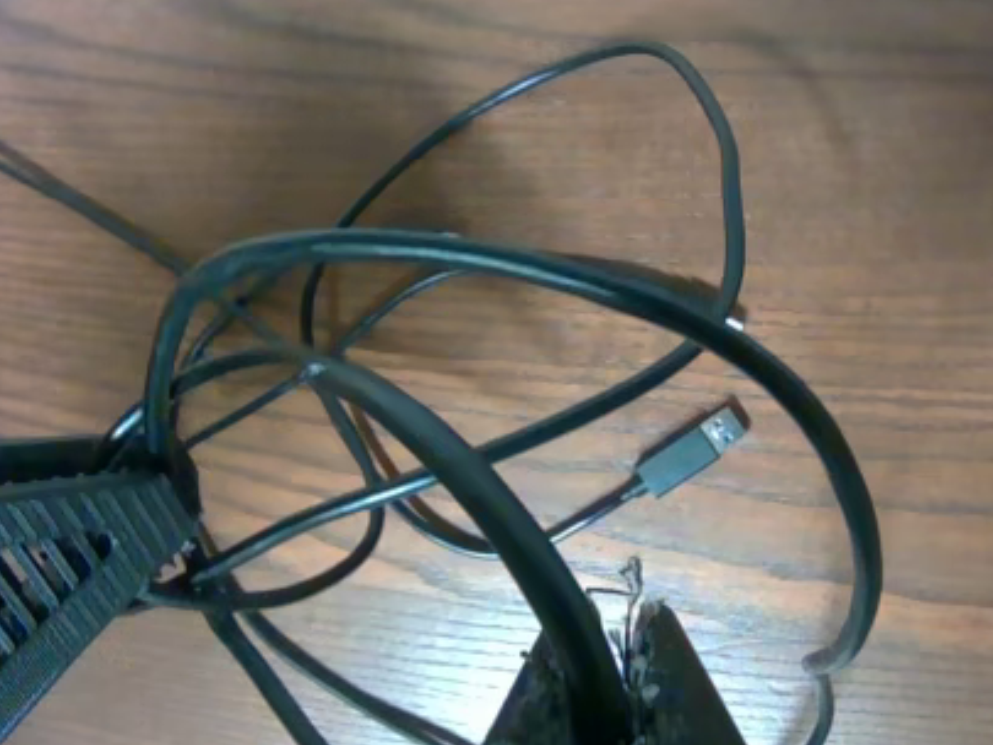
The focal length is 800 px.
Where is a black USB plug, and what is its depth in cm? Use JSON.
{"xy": [690, 452], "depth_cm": 28.1}
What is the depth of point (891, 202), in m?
0.27
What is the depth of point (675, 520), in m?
0.28
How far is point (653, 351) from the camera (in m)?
0.29
